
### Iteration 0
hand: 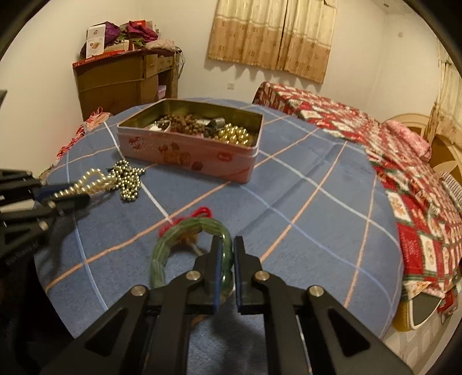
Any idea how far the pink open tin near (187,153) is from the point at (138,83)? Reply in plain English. About 1.103 meters, straight-line.
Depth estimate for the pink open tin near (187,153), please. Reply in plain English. 0.207 meters, roughly.

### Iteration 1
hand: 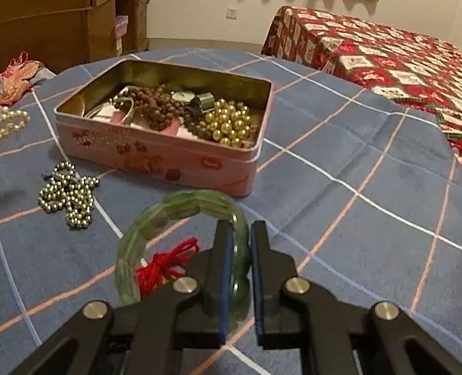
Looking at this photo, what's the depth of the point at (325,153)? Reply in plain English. Roughly 0.310 meters.
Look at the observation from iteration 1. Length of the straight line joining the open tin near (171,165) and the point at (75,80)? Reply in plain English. Roughly 0.260 meters in a straight line.

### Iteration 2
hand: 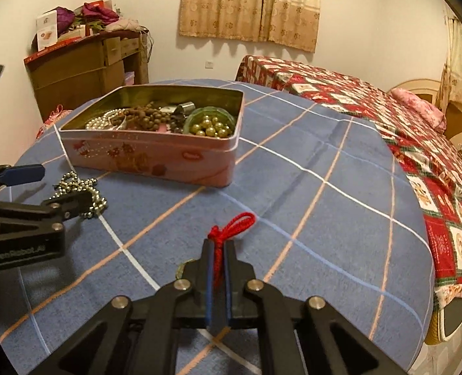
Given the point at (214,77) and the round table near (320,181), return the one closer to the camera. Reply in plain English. The round table near (320,181) is closer.
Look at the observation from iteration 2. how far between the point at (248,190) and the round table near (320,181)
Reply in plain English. 0.085 meters
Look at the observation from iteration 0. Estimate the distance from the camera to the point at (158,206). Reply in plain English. The point at (158,206) sits about 0.176 meters away.
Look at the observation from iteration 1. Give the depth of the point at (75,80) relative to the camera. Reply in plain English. That's 0.366 meters.
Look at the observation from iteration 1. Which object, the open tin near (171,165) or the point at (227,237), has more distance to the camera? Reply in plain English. I'd go with the open tin near (171,165).
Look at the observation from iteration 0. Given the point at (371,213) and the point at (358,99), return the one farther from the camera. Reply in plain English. The point at (358,99) is further.
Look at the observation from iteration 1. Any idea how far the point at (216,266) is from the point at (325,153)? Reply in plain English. About 0.258 meters, straight-line.
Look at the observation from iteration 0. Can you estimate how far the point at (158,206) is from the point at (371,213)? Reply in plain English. 0.288 meters or so.
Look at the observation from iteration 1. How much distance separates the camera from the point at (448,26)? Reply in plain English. The depth is 1.925 meters.
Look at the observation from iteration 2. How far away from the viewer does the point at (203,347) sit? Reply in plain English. Its depth is about 0.084 meters.
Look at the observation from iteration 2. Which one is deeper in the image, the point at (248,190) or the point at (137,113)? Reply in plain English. It's the point at (137,113).
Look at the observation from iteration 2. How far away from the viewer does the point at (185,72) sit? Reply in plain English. Its depth is about 1.963 meters.
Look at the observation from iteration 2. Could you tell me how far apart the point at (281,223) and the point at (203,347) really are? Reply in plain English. Close to 0.110 meters.
